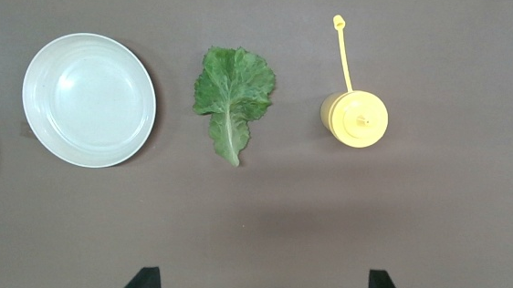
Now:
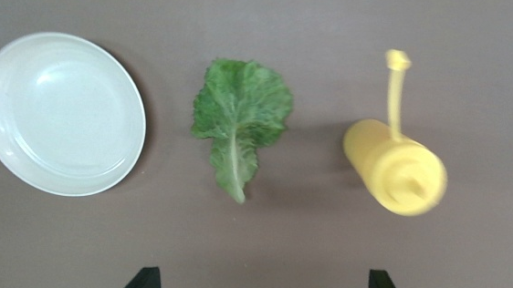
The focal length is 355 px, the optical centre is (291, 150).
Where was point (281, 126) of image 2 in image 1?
[267, 100]
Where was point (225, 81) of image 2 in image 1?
[220, 65]
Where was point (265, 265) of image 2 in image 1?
[260, 225]
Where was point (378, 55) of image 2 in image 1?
[344, 38]
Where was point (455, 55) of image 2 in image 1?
[409, 35]
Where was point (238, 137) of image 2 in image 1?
[232, 111]
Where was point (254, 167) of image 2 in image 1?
[246, 137]
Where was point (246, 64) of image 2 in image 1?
[236, 51]
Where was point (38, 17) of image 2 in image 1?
[69, 23]
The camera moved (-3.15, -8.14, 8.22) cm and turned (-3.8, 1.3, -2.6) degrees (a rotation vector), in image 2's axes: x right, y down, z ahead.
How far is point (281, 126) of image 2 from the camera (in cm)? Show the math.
In image 1: (267, 100)
Lens distortion: small
Corrected for the turn = (267, 100) rotated by (3.8, -1.3, 2.6) degrees = (261, 74)
Parallax in y = 74 - 126 = -52 px
Pixels from centre = 74 - 150 = -76 px
Depth = (focal length * move down - pixels from centre * move ahead) / parallax = (355 * (-8.14) - (-76) * 8.22) / (-52) = (-2889.7 - (-624.72)) / (-52) = -2264.98 / (-52) = 43.6 cm
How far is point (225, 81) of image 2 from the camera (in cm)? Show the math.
In image 1: (220, 65)
Lens distortion: small
Corrected for the turn = (220, 65) rotated by (3.8, -1.3, 2.6) degrees = (215, 36)
Parallax in y = 36 - 81 = -45 px
Pixels from centre = 36 - 150 = -114 px
Depth = (focal length * move down - pixels from centre * move ahead) / parallax = (355 * (-8.14) - (-114) * 8.22) / (-45) = (-2889.7 - (-937.08)) / (-45) = -1952.62 / (-45) = 43.4 cm
